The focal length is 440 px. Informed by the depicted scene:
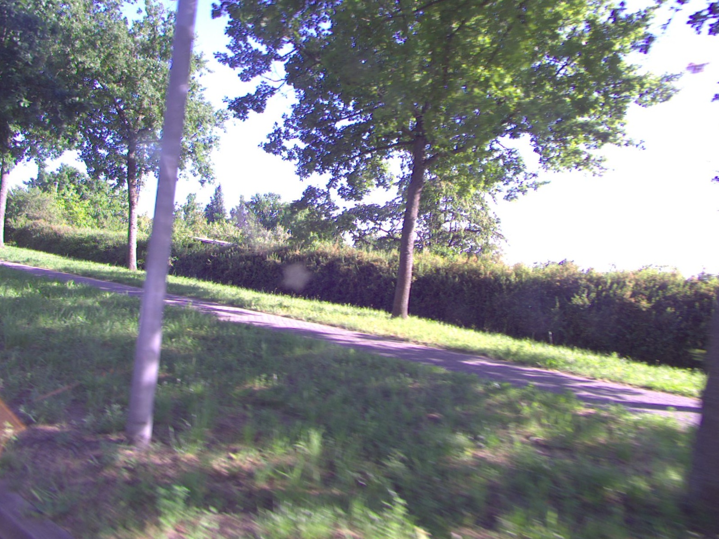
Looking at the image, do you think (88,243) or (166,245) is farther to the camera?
(88,243)

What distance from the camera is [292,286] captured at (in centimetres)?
1918

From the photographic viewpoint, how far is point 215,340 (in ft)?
22.9

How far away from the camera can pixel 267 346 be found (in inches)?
262

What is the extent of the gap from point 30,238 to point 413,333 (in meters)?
38.0

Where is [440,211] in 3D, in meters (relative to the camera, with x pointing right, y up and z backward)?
(4.40, 3.01, -24.35)

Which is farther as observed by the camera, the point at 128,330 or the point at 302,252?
the point at 302,252

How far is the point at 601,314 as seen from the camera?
12594 mm

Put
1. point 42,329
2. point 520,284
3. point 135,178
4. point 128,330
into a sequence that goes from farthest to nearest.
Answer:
point 135,178, point 520,284, point 128,330, point 42,329

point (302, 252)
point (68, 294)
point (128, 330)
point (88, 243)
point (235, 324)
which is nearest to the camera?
point (128, 330)

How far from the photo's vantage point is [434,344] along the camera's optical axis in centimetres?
908

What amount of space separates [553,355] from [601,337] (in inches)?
160

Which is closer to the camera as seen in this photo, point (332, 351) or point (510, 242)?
point (332, 351)

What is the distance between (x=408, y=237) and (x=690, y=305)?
7.62m

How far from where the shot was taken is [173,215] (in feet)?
9.67

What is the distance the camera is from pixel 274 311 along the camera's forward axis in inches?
442

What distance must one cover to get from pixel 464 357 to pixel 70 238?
32.1m

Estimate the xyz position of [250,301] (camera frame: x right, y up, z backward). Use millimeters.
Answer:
(-3071, -865, -12384)

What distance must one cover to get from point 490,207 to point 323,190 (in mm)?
14474

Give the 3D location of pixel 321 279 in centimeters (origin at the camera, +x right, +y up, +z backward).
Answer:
(-160, -41, -1828)

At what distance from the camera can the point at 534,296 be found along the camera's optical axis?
1385 cm

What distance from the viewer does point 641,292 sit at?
1243 cm

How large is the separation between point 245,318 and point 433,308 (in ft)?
25.8
